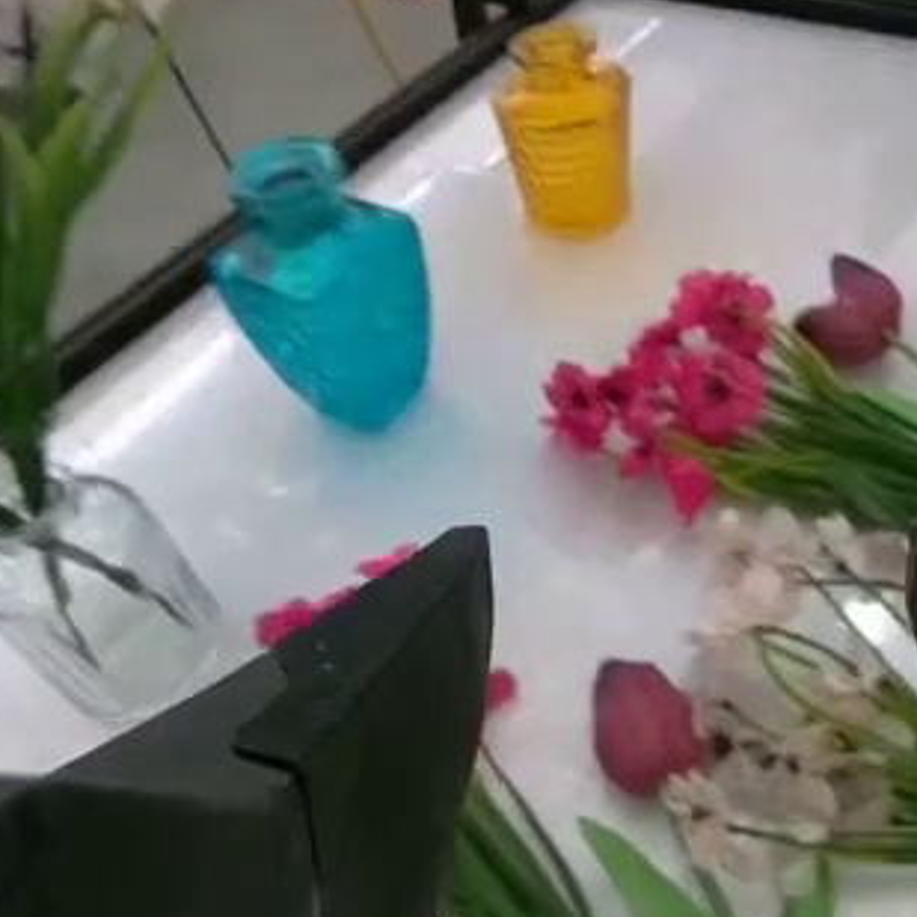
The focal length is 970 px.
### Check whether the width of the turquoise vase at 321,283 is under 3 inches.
no

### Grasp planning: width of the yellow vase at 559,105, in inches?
My estimate is 2.6 inches.

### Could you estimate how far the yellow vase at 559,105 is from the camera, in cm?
Maybe 50.5 centimeters.

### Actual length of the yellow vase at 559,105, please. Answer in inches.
4.5 inches, roughly.

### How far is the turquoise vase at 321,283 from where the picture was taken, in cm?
Roughly 38.9 centimeters.

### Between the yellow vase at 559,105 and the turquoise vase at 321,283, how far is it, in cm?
Straight line: 18.3 centimeters.

